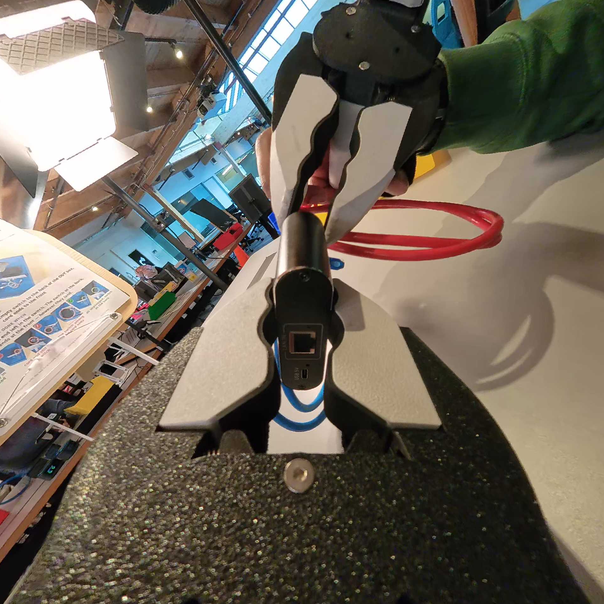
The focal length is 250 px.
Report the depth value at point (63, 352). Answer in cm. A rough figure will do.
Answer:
~41 cm
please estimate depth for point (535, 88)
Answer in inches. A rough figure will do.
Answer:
~8 in
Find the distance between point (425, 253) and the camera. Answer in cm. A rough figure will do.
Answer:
~13 cm
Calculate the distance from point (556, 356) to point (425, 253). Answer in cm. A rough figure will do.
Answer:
~10 cm
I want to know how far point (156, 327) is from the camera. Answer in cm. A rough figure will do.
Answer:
~190 cm
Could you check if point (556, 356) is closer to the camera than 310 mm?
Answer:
yes
